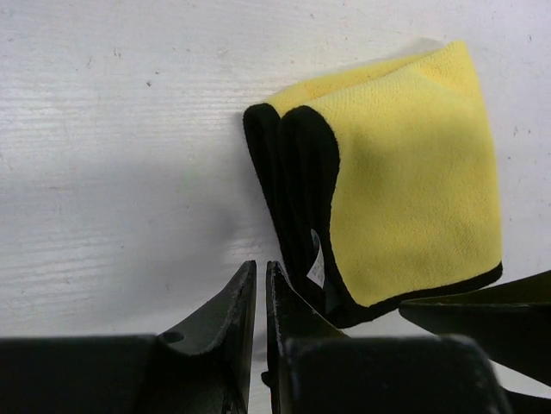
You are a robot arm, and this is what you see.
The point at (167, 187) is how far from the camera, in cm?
17.0 centimeters
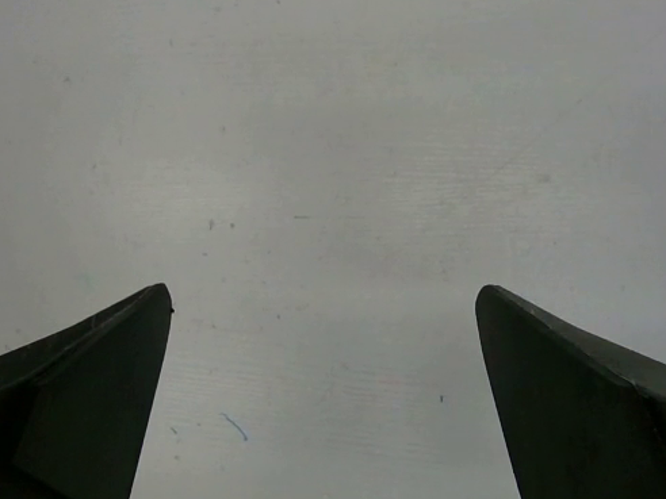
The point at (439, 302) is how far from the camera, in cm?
32.8 centimeters
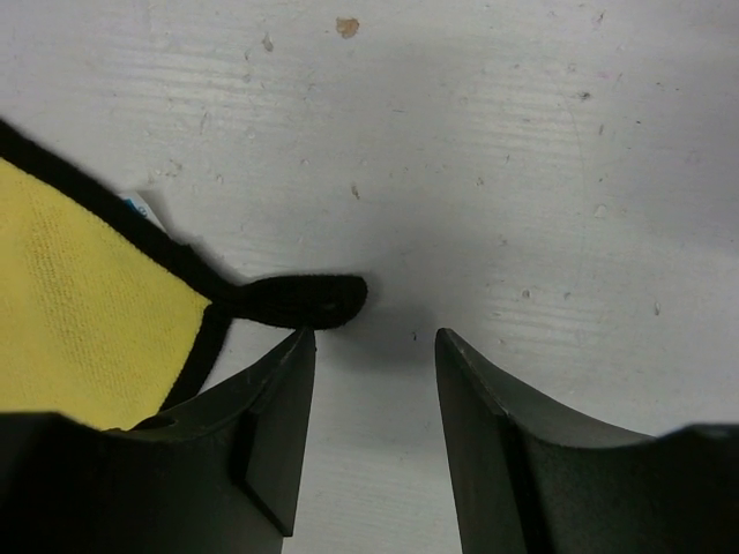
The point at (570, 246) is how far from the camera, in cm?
14.6 centimeters
